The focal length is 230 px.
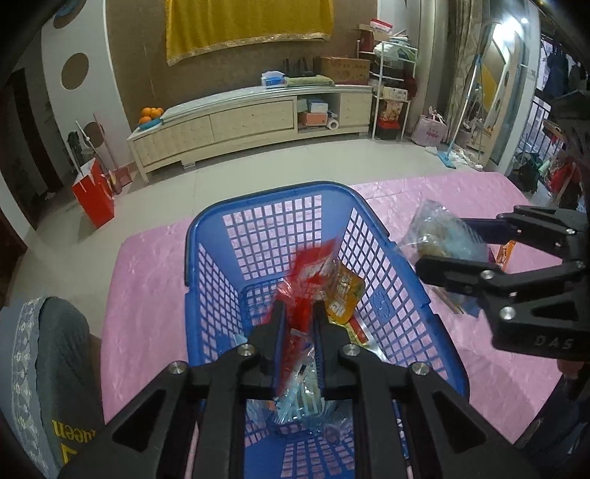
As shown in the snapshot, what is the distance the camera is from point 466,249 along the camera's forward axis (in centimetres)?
12.2

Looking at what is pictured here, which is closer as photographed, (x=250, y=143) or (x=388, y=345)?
(x=388, y=345)

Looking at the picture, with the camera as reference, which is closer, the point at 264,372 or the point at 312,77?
the point at 264,372

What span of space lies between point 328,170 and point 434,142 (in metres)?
1.01

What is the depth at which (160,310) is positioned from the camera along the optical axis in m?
0.27

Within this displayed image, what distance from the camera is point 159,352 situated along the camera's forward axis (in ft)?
0.76

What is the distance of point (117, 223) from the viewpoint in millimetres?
1016

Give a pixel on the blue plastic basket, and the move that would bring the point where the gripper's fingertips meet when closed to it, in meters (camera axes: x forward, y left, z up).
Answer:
(371,235), offset (0.078, -0.070, 0.046)

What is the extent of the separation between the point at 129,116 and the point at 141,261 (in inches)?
62.45

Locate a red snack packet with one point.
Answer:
[308,275]

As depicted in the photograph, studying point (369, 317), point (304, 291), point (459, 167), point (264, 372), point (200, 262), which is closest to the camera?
point (264, 372)

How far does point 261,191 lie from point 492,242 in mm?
212

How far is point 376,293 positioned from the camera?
0.680ft

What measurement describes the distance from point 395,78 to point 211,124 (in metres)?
1.27

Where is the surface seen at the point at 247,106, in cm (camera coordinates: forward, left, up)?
(112.4, 30.1, 83.7)

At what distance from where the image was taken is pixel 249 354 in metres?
0.07

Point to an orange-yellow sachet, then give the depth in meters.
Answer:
[344, 292], 0.230 meters

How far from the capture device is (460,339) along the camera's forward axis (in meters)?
0.23

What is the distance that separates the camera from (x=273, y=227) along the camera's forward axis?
9.79 inches

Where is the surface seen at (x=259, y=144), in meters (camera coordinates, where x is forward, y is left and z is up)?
(1.348, 0.257, 0.671)
